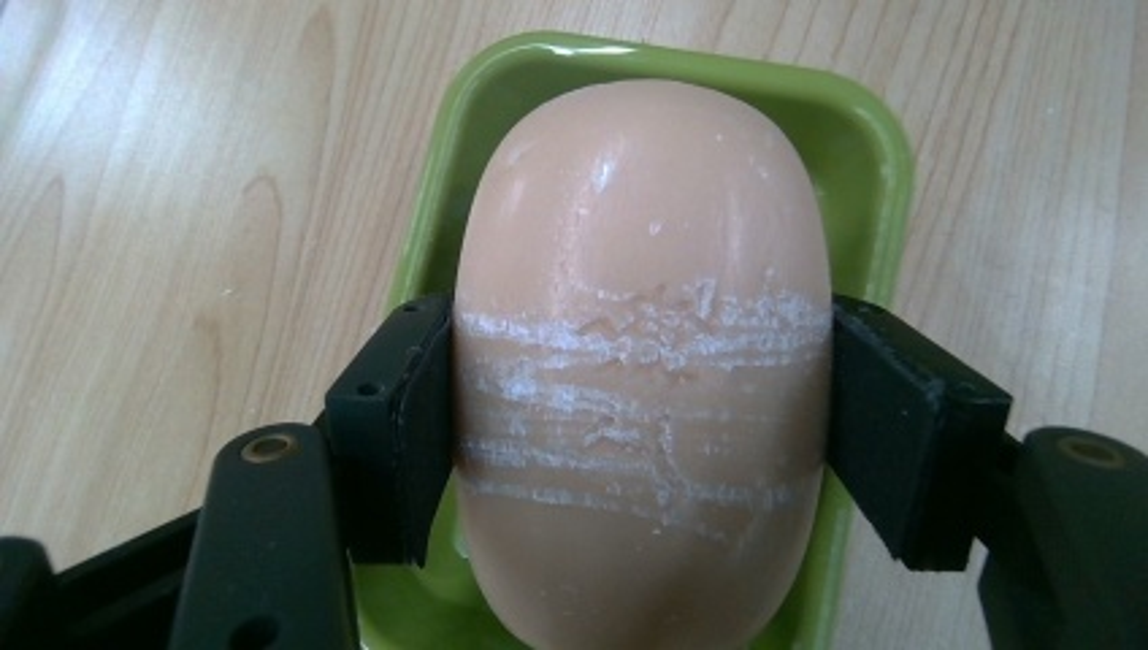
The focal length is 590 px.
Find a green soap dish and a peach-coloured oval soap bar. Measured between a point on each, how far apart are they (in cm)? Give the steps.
Green soap dish: at (423, 610), depth ≈ 10.9 cm
Peach-coloured oval soap bar: at (643, 318), depth ≈ 7.3 cm
Gap in the image plane ≈ 6.5 cm
Depth gap = 10.9 − 7.3 = 3.6 cm
Distance = √(gap in the image plane² + depth gap²) = √(6.5² + 3.6²) = 7.4 cm
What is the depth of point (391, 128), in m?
0.160
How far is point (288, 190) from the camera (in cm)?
16.2
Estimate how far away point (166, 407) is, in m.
0.159
